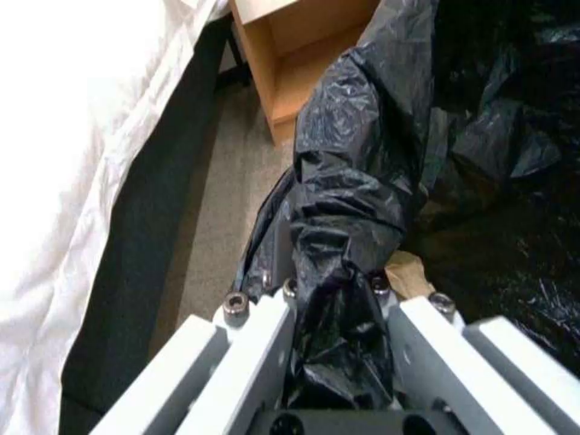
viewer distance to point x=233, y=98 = 1.13 meters.
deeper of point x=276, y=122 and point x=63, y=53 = Point x=276, y=122.
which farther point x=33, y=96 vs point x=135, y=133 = Point x=135, y=133.
